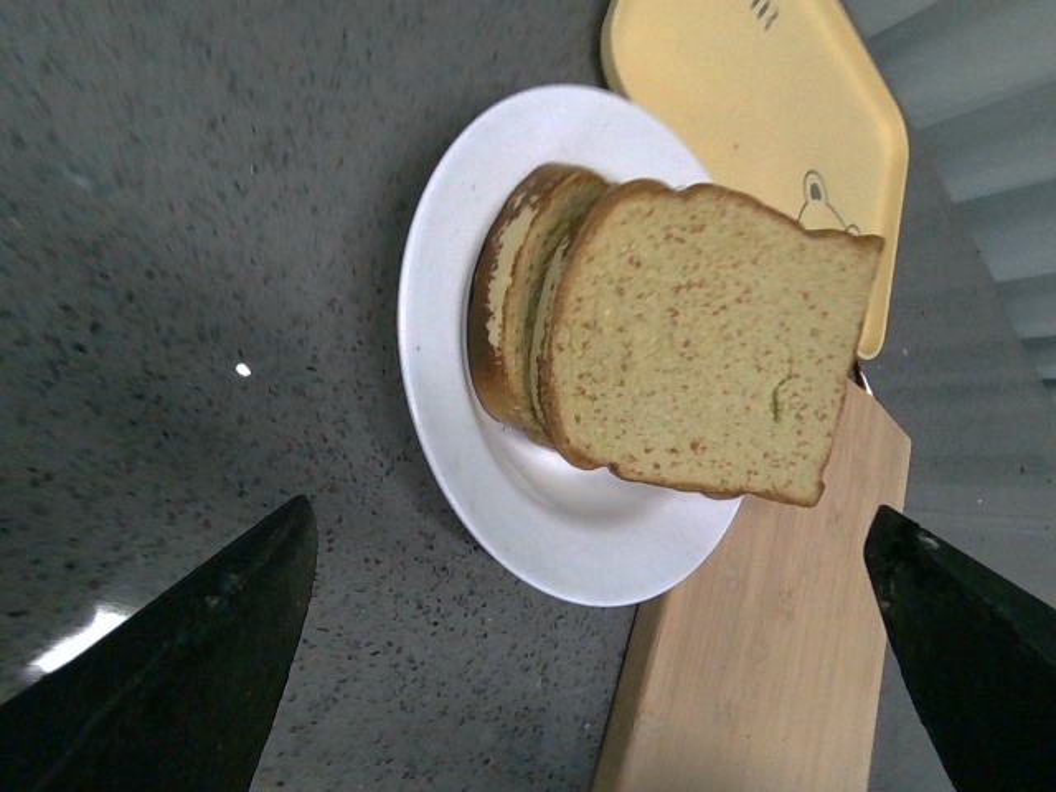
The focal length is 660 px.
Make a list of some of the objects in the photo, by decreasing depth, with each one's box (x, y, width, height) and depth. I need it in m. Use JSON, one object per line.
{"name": "yellow tray", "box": [601, 0, 307, 360], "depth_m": 0.423}
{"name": "wooden cutting board", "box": [594, 384, 317, 408], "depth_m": 0.337}
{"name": "white plate", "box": [398, 86, 341, 520], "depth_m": 0.245}
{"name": "bread slice", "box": [533, 180, 350, 327], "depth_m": 0.234}
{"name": "bread slice", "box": [467, 163, 142, 279], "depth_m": 0.222}
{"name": "bread slice", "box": [526, 214, 63, 233], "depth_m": 0.217}

